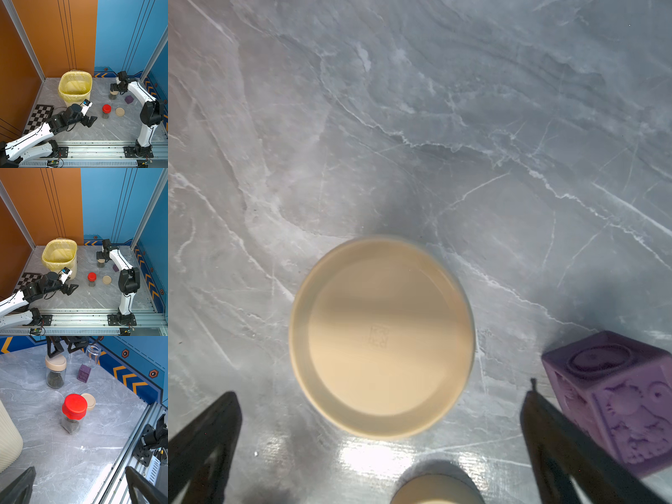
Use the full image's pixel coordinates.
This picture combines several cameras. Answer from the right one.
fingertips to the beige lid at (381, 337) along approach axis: 30 mm
